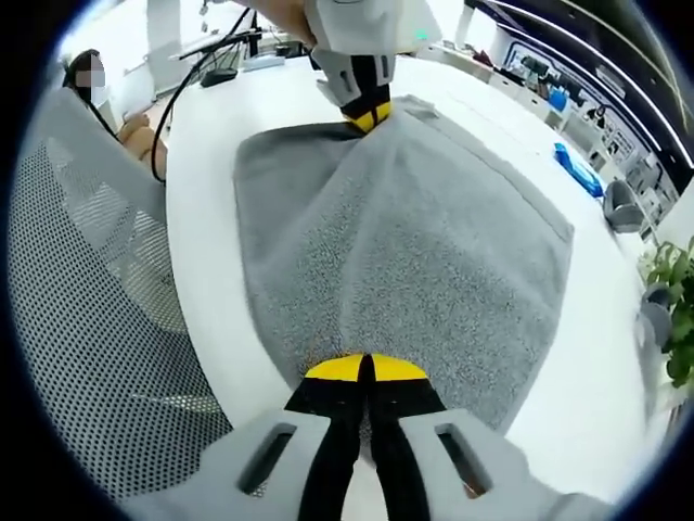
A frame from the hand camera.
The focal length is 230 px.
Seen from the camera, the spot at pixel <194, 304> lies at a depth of 12 centimetres.
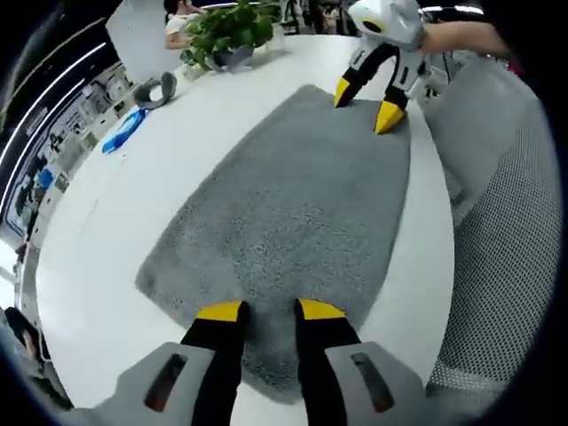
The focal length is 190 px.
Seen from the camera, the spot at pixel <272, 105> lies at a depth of 28 centimetres.
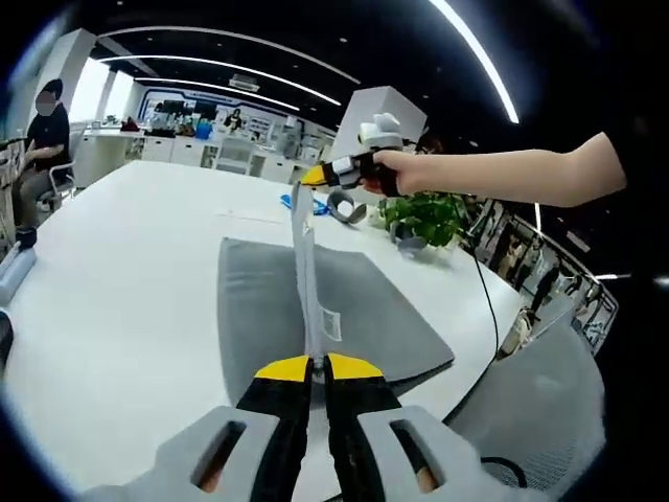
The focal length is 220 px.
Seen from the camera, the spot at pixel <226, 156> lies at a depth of 230 centimetres.
